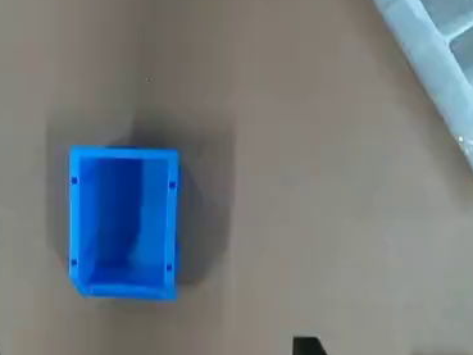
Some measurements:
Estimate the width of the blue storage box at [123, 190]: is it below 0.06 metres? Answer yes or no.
No
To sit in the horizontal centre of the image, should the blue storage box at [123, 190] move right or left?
Right
